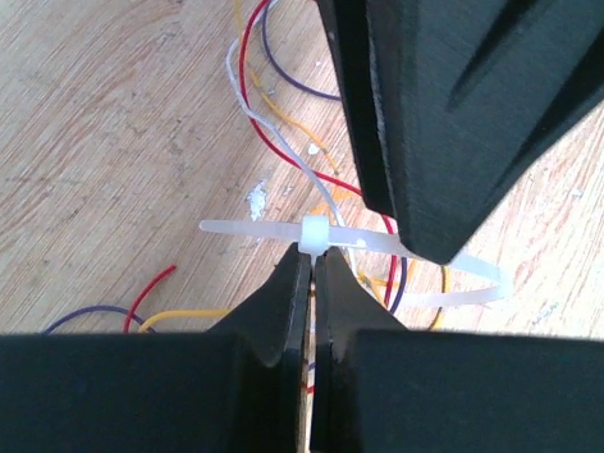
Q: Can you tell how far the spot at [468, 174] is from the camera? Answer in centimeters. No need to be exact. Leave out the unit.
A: 9
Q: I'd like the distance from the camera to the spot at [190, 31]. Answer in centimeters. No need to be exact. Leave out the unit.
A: 24
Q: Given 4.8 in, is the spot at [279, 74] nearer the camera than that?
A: No.
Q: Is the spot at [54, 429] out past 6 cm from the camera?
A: No.
